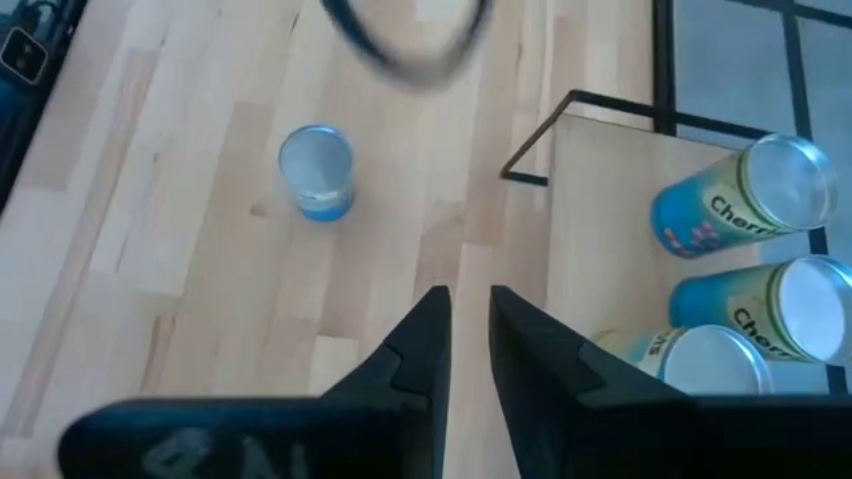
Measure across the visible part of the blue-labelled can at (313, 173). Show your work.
True size ≈ 6.1 cm
Edge pixels: (282, 173), (352, 173)
Size in the image = 352 − 282 = 70 px
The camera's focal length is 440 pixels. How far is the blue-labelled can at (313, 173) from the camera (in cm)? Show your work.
Depth = focal length × true size ÷ size in the image = 440 × 6.1 ÷ 70 = 38.3 cm
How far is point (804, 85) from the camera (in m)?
1.726
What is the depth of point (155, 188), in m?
0.460
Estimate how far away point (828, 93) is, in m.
1.733
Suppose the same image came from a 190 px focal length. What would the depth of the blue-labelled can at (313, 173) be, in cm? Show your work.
Depth = focal length × true size ÷ size in the image = 190 × 6.1 ÷ 70 = 16.6 cm
